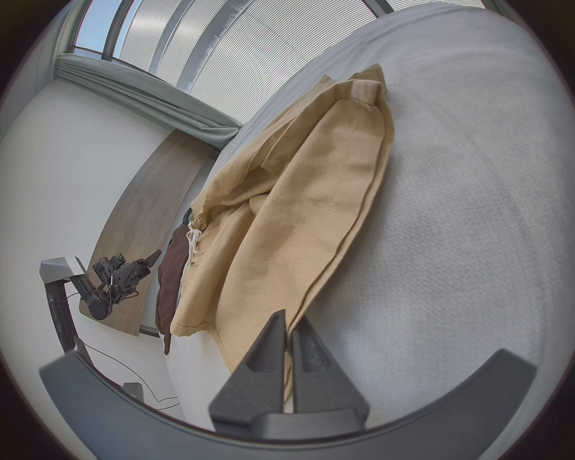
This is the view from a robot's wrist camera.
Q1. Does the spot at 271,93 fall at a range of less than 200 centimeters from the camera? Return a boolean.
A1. True

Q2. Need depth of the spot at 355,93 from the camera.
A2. Roughly 7.5 centimeters

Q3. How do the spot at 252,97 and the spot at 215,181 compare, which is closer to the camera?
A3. The spot at 215,181

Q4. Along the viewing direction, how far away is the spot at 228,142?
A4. Roughly 109.7 centimeters

